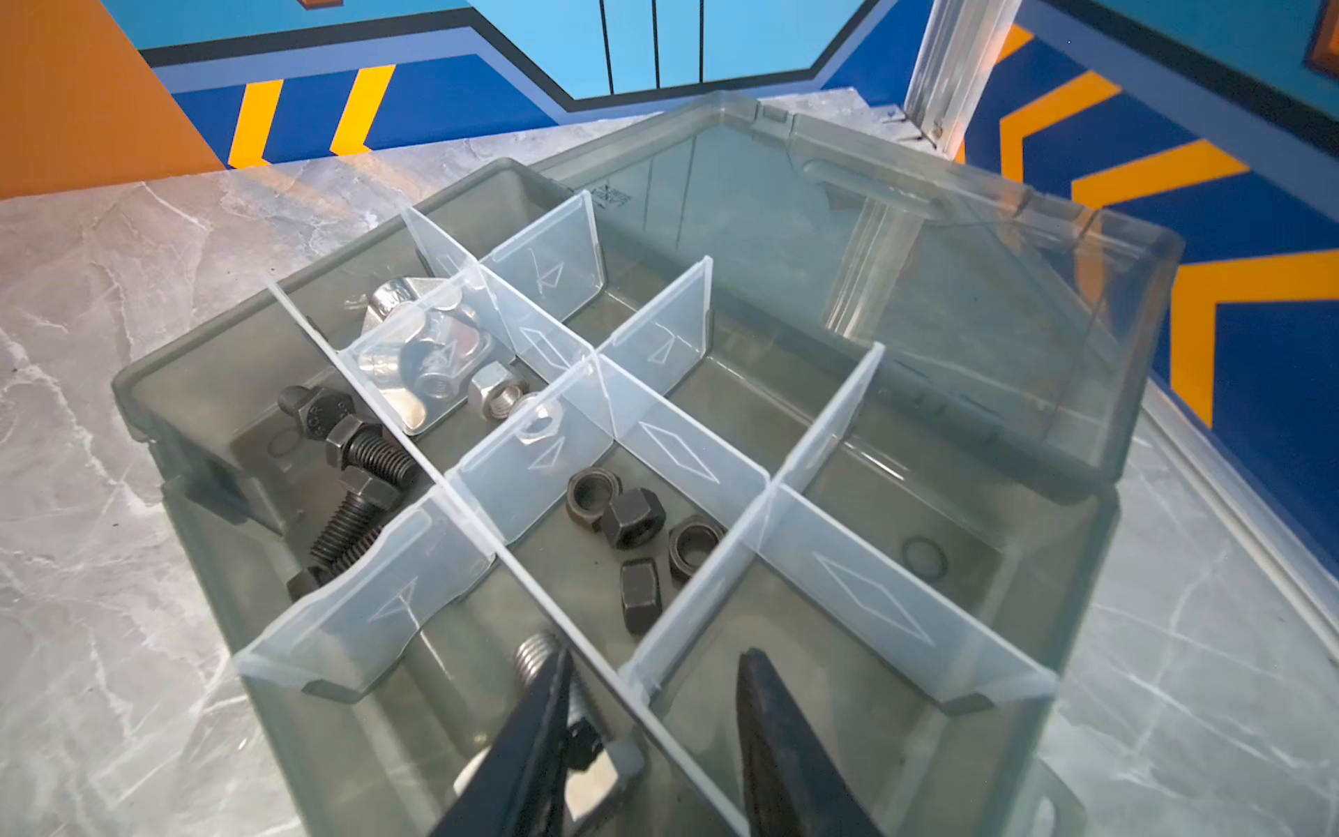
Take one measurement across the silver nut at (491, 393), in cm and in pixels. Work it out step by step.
Real size ≈ 2.2 cm
Edge pixels: (476, 413), (510, 370)
Apparent size = √((510 − 476)² + (413 − 370)²) = 55 px
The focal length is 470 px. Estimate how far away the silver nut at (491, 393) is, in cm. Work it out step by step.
Depth = focal length × real size ÷ apparent size = 470 × 2.2 ÷ 55 = 18.8 cm
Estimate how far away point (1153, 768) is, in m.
0.14
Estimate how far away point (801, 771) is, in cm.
6.3
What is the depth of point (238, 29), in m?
0.32
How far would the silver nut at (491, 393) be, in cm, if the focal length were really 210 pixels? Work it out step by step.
Depth = focal length × real size ÷ apparent size = 210 × 2.2 ÷ 55 = 8.4 cm
